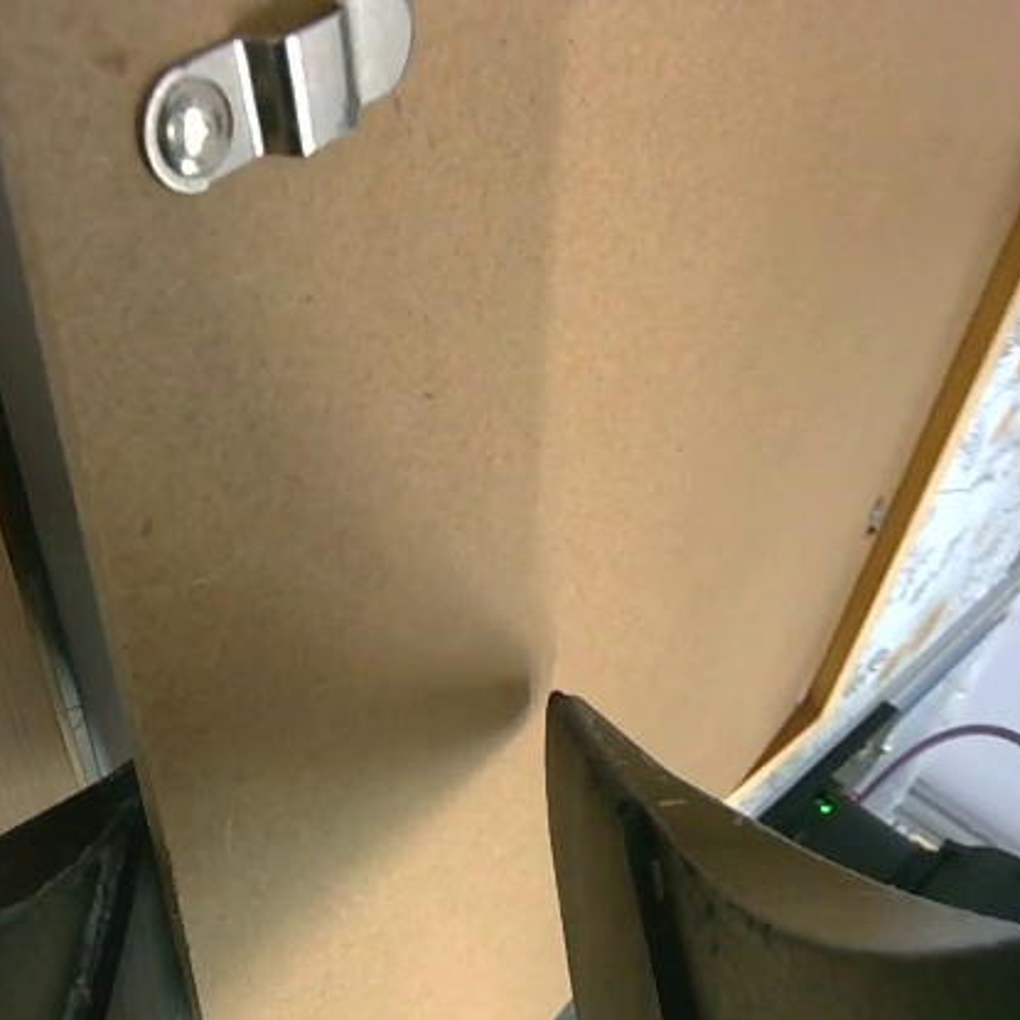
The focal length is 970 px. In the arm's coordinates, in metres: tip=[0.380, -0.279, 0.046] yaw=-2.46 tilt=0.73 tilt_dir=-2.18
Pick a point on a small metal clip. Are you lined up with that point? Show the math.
Small metal clip: pixel (259, 97)
Spot straight below the gripper: (390, 719)
Gap right in the image ≈ -0.022 m
Gap up in the image ≈ 0.092 m
Image right, in the arm's axes = (cos(yaw), sin(yaw)) = (cos(-2.46), sin(-2.46)) = (-0.777, -0.630)
Image up, in the arm's axes = (-sin(yaw), cos(yaw)) = (0.630, -0.777)
Move = gap right × image right + gap up × image up = -0.022 × (-0.777, -0.630) + 0.092 × (0.630, -0.777) = (0.075, -0.058) m
Goal = tip + move = (0.380, -0.279) + (0.075, -0.058) = (0.455, -0.337) m
Length of the move = √(0.075² + (-0.058)²) = 0.095 m
Lined up (within 0.02 m)? 0.095 ≥ 0.02, so no
